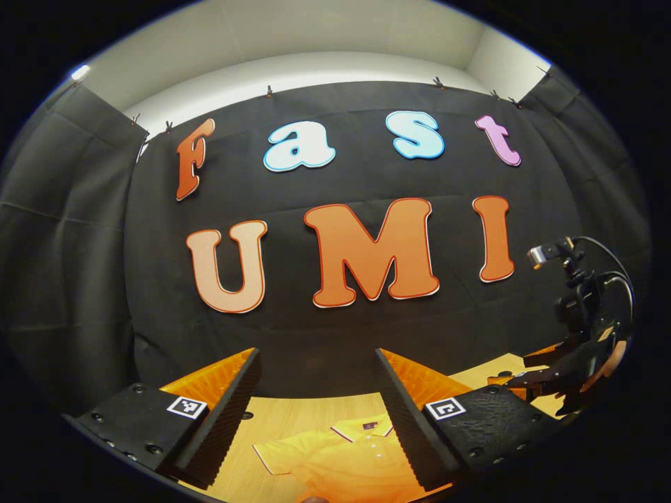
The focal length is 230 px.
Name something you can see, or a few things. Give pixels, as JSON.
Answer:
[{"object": "shirt", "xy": [331, 454]}]

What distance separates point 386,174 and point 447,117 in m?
0.468

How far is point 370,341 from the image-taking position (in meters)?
0.621

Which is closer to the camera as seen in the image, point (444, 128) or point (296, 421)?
point (296, 421)

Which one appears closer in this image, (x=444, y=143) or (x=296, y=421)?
(x=296, y=421)

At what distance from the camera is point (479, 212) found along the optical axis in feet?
1.969

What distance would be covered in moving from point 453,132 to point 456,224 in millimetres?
441

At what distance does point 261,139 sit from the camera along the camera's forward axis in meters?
0.681

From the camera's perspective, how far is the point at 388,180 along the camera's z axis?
664mm

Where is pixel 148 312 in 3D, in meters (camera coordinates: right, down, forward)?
(-0.650, 0.244, 0.552)

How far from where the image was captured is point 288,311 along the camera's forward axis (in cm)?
62.3

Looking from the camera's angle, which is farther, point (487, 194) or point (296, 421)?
point (487, 194)

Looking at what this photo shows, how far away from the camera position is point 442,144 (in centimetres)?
66.5

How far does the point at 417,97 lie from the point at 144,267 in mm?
1355

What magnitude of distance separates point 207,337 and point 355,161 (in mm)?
821

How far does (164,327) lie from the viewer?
0.560 metres

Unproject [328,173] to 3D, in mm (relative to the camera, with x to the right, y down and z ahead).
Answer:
(-17, -279, 665)

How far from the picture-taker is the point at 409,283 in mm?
622
